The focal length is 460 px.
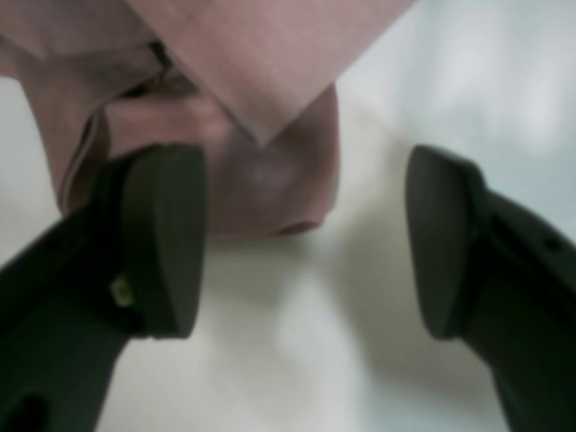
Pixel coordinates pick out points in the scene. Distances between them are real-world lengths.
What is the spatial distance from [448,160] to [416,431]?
0.080 metres

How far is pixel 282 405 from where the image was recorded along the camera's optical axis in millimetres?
142

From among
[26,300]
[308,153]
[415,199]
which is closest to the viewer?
[26,300]

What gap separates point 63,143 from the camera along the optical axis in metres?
0.158

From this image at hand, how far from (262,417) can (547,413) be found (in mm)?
94

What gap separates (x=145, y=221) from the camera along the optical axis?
0.081m

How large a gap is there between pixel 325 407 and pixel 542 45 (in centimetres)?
12.2

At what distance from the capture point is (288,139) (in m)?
0.150

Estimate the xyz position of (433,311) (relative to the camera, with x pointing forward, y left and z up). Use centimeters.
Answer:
(9.3, -3.0, -2.0)

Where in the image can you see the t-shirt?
(234,9)

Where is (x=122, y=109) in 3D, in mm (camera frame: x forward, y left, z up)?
(158, 57, 37)

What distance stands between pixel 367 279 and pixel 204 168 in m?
0.058

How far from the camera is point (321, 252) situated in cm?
14.3

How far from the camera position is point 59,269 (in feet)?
0.237

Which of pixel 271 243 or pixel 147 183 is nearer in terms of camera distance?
pixel 147 183

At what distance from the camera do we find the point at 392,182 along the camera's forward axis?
0.138m

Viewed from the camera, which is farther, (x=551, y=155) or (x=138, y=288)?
(x=551, y=155)

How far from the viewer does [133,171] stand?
0.284 ft
